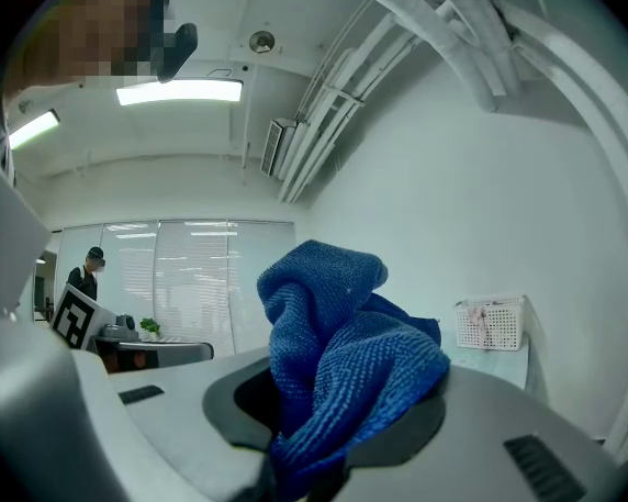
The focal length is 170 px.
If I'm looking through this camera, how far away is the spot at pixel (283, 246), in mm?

Its depth is about 2633 millimetres.

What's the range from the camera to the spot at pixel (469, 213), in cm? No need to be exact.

72 centimetres.

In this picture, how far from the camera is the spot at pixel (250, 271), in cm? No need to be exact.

I'd say 235 centimetres.

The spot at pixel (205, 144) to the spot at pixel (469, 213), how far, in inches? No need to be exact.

Approximately 130 inches.

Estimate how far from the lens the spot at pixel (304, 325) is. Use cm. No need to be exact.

Close to 7 centimetres.

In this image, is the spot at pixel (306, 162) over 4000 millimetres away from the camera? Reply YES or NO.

NO

